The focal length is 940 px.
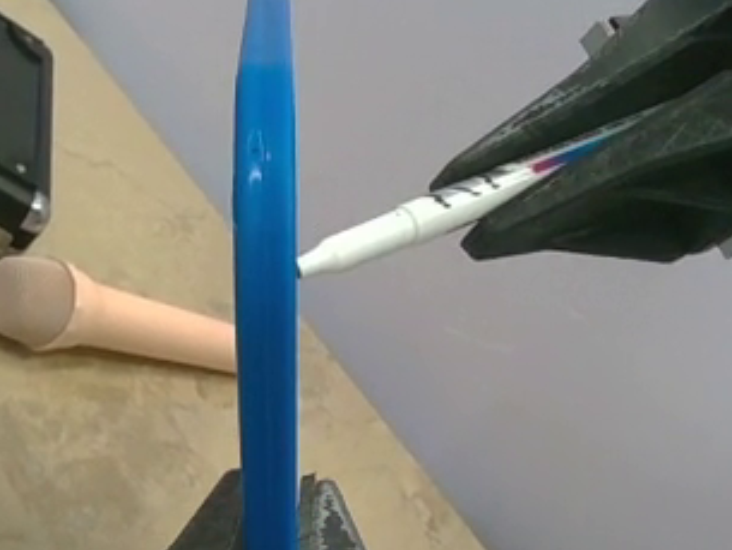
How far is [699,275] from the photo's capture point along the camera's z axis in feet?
2.351

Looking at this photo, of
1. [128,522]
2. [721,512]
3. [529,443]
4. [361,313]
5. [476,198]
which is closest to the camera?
[476,198]

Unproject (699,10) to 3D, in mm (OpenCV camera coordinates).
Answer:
(77, -61, 224)

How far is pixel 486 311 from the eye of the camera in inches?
30.51

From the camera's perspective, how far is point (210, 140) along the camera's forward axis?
33.95 inches

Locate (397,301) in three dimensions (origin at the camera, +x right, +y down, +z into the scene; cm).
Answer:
(2.6, 2.4, 80.2)

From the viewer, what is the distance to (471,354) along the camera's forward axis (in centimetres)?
77.9

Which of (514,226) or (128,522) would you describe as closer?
(514,226)

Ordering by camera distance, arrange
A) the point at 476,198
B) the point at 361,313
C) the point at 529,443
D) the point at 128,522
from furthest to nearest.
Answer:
1. the point at 361,313
2. the point at 529,443
3. the point at 128,522
4. the point at 476,198

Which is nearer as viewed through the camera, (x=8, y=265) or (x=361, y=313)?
(x=8, y=265)

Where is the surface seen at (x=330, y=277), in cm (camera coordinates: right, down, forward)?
(-3.2, 0.3, 82.3)

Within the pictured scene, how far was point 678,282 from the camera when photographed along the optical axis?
0.722 m

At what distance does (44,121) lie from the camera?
21.64 inches

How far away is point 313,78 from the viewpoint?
2.708ft

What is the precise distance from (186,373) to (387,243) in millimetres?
410

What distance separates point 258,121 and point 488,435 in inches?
27.96

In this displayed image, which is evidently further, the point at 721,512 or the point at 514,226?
the point at 721,512

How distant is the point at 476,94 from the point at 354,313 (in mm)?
209

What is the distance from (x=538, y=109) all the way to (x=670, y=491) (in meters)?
0.577

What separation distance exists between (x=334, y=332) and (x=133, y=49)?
33.1 centimetres

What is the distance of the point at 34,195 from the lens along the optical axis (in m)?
0.477

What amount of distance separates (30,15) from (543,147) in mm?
696

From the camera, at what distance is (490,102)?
0.770 meters
